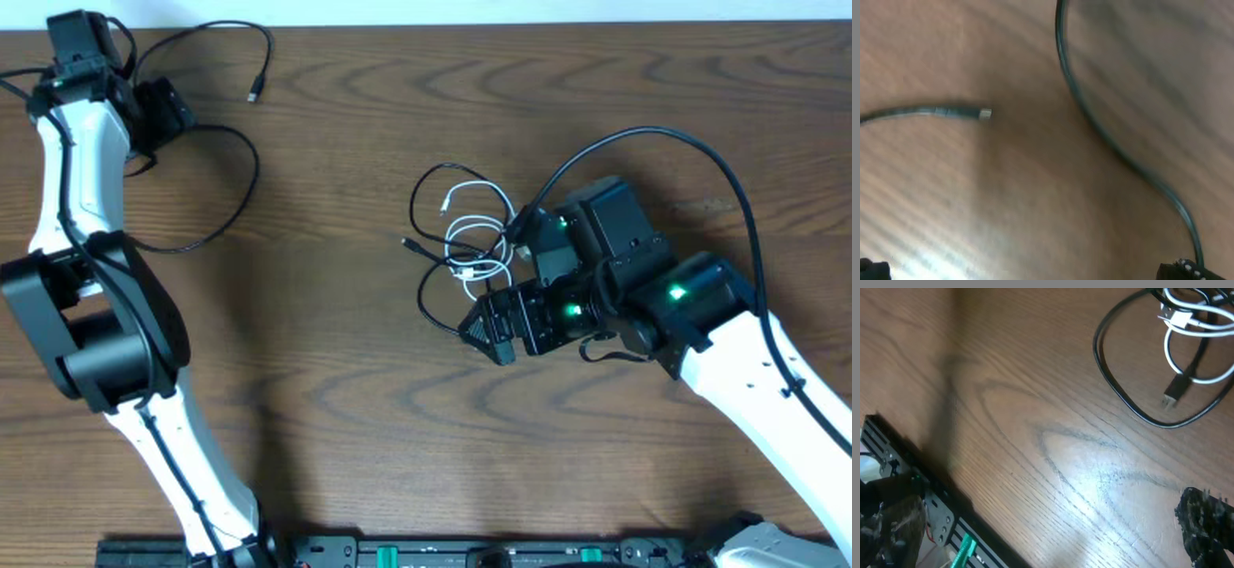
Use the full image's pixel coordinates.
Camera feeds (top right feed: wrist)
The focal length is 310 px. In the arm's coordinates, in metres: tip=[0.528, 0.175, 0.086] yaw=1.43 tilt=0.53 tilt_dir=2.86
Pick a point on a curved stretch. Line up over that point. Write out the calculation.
Curved stretch: at (1117, 150)
Going straight down, the gripper lands at: (1011, 234)
Gap right in the image: about 0.066 m
Gap up in the image: about 0.052 m
Image right, in the arm's axes = (cos(yaw), sin(yaw)) = (cos(1.43), sin(1.43)) = (0.140, 0.990)
Image up, in the arm's axes = (-sin(yaw), cos(yaw)) = (-0.990, 0.140)
Move = gap right * image right + gap up * image up = 0.066 * (0.140, 0.990) + 0.052 * (-0.990, 0.140) = (-0.042, 0.073) m
New position = tip + move = (0.528, 0.175) + (-0.042, 0.073) = (0.486, 0.248) m
Length of the move = sqrt((-0.042)^2 + 0.073^2) = 0.084 m
Lined up before the move (within 0.02 m)? 0.084 >= 0.02, so no
